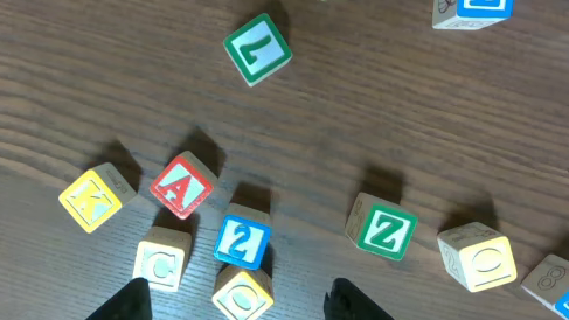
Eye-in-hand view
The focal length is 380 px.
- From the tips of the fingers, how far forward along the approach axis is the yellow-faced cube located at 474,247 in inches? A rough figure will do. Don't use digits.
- Four inches
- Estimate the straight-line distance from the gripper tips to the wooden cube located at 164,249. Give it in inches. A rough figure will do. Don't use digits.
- Six inches
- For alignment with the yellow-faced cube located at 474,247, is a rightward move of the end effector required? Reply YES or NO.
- YES
